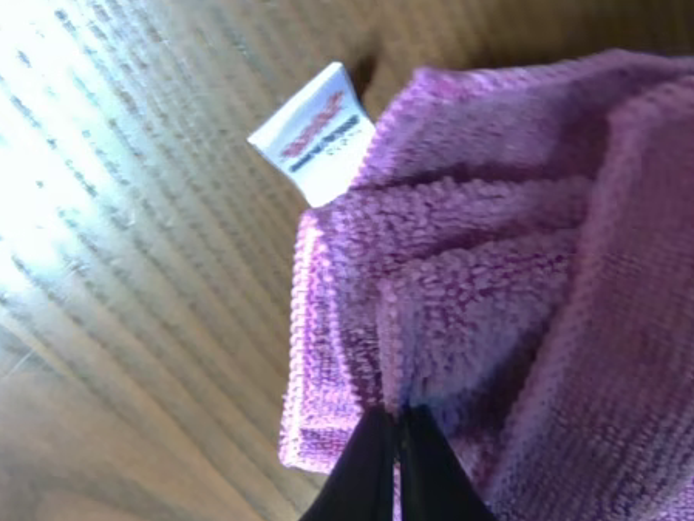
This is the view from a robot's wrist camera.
Determine, in the wrist camera frame, whether the TCP must shift up or down to point straight at the white tag. -> Up.
What's the approach-axis offset to the white tag from the fingertips? Roughly is fine. -> 3 cm.
Determine the lateral and vertical displacement of the end effector required to align it with the thick purple cloth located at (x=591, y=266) in the gripper's own frame. Roughly is fine. -> 4 cm right, 3 cm up.
